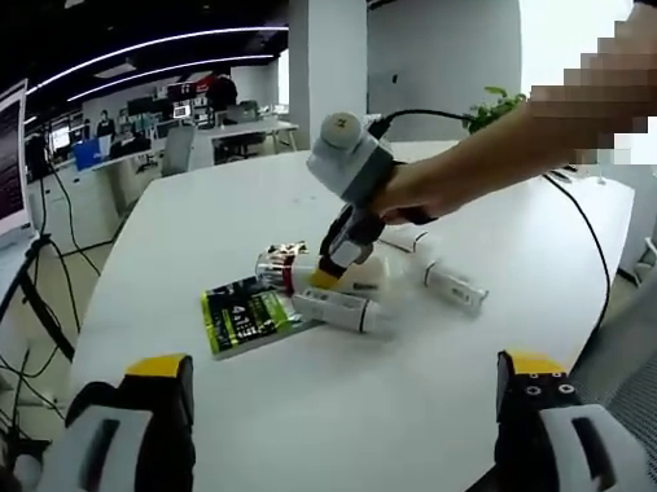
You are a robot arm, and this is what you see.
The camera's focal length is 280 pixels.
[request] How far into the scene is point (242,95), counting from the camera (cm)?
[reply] About 523.2 cm from the camera.
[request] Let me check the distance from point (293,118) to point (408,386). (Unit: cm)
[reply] About 331.8 cm, straight-line.
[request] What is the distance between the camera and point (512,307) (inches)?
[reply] It's about 11.5 in away.
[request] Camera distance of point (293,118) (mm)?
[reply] The depth is 3047 mm.
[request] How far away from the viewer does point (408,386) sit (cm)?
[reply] About 22.6 cm from the camera.
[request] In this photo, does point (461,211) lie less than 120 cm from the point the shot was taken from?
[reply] Yes
